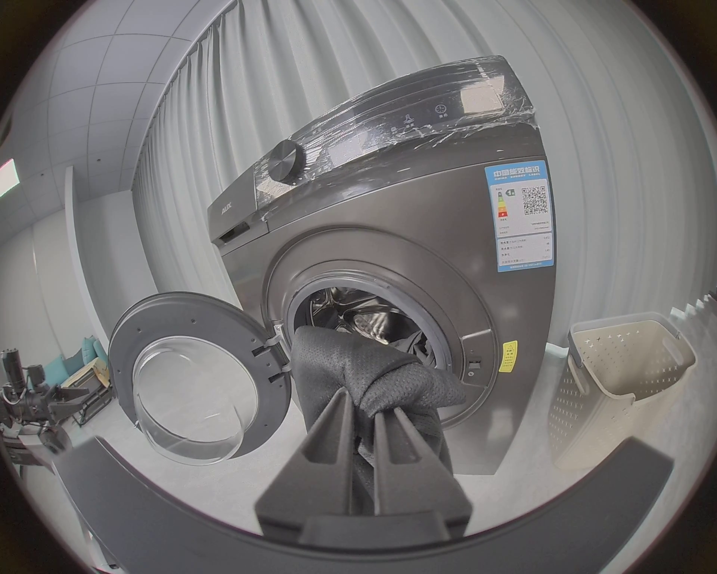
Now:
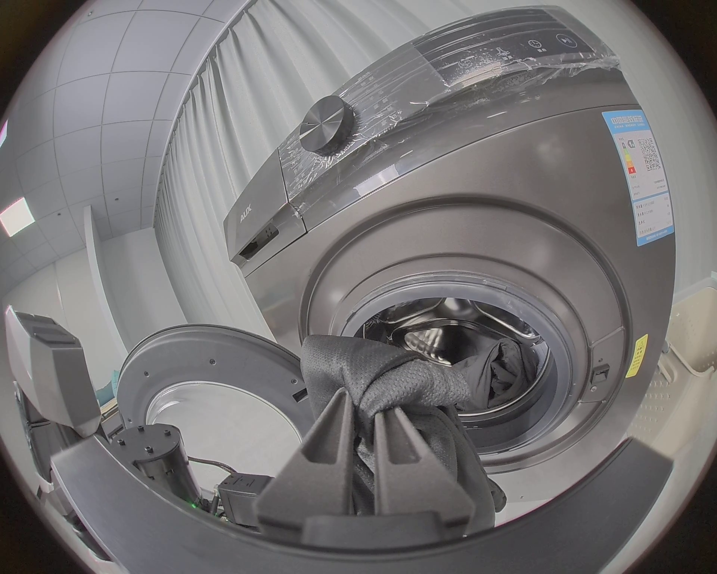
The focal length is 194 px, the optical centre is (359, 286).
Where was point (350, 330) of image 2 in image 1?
[295, 303]
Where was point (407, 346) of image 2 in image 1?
[356, 327]
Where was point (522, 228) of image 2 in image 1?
[402, 249]
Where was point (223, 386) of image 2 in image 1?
[199, 340]
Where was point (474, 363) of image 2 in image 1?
[402, 344]
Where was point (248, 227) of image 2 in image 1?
[227, 219]
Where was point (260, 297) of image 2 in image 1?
[232, 271]
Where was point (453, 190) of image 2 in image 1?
[358, 220]
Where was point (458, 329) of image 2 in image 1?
[399, 316]
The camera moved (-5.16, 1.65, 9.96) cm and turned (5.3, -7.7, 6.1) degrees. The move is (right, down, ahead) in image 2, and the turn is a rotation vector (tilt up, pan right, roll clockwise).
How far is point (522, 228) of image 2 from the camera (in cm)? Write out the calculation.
Match in image 1: (402, 249)
Lens distortion: too large to triangulate
Depth: about 12.4 cm
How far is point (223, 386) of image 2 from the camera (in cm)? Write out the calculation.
Match in image 1: (199, 340)
Lens distortion: too large to triangulate
Depth: about 24.3 cm
